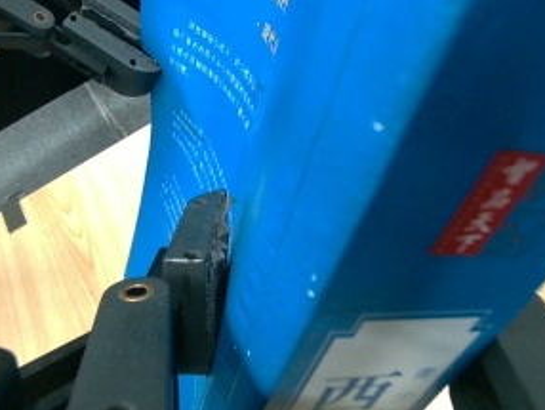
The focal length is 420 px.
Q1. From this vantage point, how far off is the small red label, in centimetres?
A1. Roughly 4.1cm.

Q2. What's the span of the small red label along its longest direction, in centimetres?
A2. 1.3cm or so.

